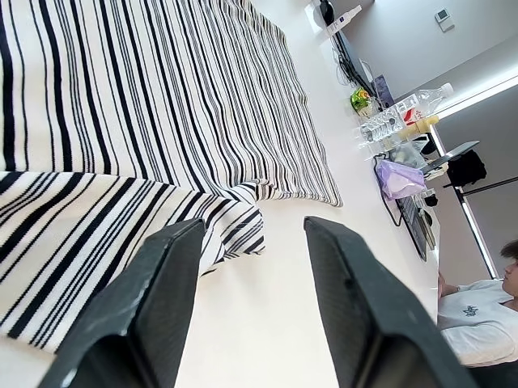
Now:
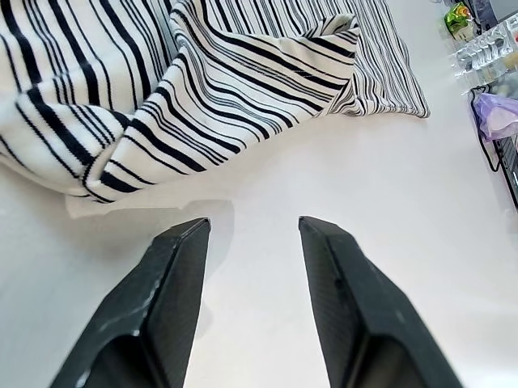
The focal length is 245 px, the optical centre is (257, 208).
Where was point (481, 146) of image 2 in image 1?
[385, 205]
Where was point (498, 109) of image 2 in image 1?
[395, 175]
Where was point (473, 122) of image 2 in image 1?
[376, 185]
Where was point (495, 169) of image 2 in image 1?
[398, 224]
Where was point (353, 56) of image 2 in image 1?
moved
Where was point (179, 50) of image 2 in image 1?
moved
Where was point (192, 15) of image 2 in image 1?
moved
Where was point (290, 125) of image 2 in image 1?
moved
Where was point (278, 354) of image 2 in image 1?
out of view
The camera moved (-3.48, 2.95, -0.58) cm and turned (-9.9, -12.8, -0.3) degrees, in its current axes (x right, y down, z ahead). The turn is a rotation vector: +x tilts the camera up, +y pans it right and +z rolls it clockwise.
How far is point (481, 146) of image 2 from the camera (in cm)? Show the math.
Same point in image 1: (385, 205)
Lens distortion: small
Corrected for the turn = (385, 205) rotated by (9.9, 12.8, 0.3) degrees = (469, 159)
Shift in y = 159 - 146 = 13 px
Pixels from centre = 159 - 208 = -49 px
Depth = (focal length * move down - pixels from centre * move ahead) / shift = (245 * 2.95 - (-49) * (-0.58)) / 13 = (722.75 - 28.42) / 13 = 694.33 / 13 = 53.4 cm
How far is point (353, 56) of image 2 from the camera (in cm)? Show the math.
Same point in image 1: it moved, so can't triangulate
Estimated depth ~ 15.5 cm
